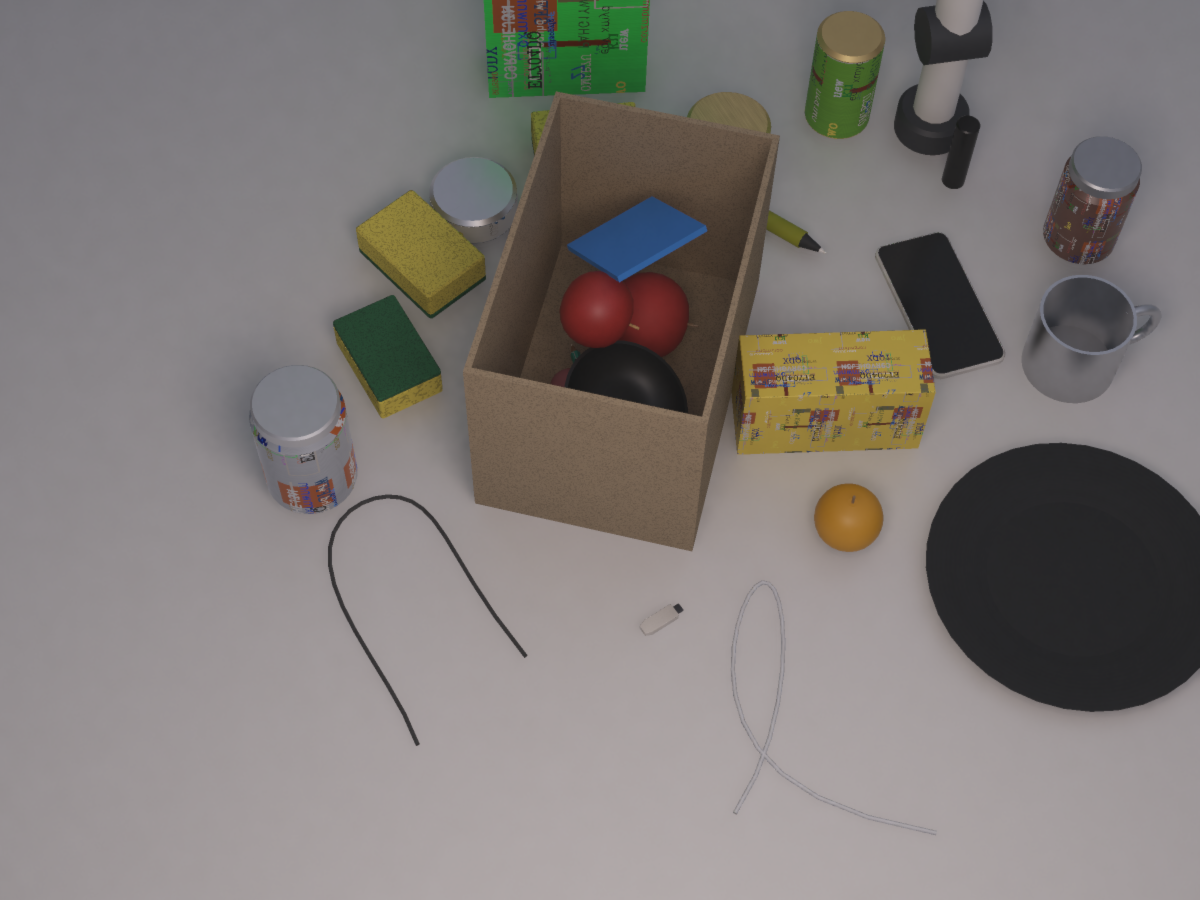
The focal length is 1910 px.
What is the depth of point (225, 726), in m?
1.608
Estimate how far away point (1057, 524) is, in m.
1.710
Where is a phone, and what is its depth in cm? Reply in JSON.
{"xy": [940, 304], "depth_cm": 182.4}
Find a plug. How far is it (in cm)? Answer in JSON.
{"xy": [660, 619], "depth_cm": 165.4}
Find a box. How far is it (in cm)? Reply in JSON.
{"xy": [831, 391], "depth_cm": 166.6}
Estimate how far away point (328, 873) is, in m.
1.546
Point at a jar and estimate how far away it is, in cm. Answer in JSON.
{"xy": [303, 439], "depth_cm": 160.0}
